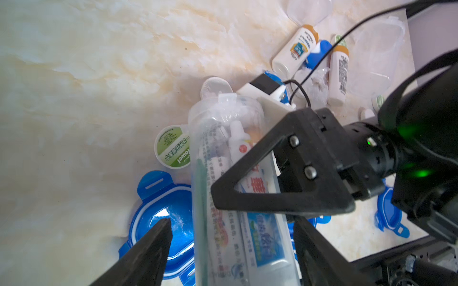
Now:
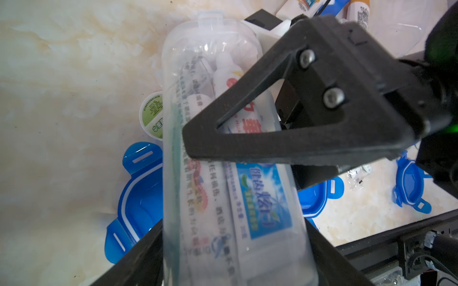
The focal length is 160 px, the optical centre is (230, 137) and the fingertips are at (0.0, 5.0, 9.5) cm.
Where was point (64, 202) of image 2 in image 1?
[79, 226]
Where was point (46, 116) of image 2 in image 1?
[71, 145]
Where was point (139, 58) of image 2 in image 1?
[156, 95]
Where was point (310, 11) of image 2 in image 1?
[300, 59]
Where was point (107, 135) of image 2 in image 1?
[124, 162]
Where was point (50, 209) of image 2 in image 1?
[65, 232]
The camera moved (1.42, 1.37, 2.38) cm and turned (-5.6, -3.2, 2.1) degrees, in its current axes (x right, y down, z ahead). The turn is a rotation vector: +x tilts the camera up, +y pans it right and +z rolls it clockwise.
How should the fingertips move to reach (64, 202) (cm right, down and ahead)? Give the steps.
Same point in image 1: (79, 226)
Lens distortion: small
With the camera's turn undone = (79, 226) rotated by (5.6, 3.2, -2.1) degrees = (104, 208)
Shift in x = 104 - 64 = 40 px
Pixels from centre = 104 - 230 = -126 px
Depth = (focal length * move right - pixels from centre * move ahead) / shift = (160 * 1.42 - (-126) * 2.38) / 40 = (227.2 - (-299.88)) / 40 = 527.08 / 40 = 13.2 cm
Right of the camera ≈ -13.7 cm
Down from the camera ≈ 5.1 cm
From the fingertips = (right, down, depth) - fingertips = (-13.7, 5.1, 13.2) - (0.0, 5.0, 9.5) = (-13.7, 0.1, 3.7) cm
Between the fingers? no
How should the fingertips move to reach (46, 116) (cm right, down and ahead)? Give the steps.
Same point in image 1: (71, 145)
Lens distortion: small
With the camera's turn undone = (71, 145) rotated by (5.6, 3.2, -2.1) degrees = (88, 135)
Shift in x = 88 - 46 = 42 px
Pixels from centre = 88 - 230 = -142 px
Depth = (focal length * move right - pixels from centre * move ahead) / shift = (160 * 1.42 - (-142) * 2.38) / 42 = (227.2 - (-337.96)) / 42 = 565.16 / 42 = 13.5 cm
Right of the camera ≈ -15.6 cm
Down from the camera ≈ -1.6 cm
From the fingertips = (right, down, depth) - fingertips = (-15.6, -1.6, 13.5) - (0.0, 5.0, 9.5) = (-15.6, -6.6, 4.0) cm
Between the fingers? no
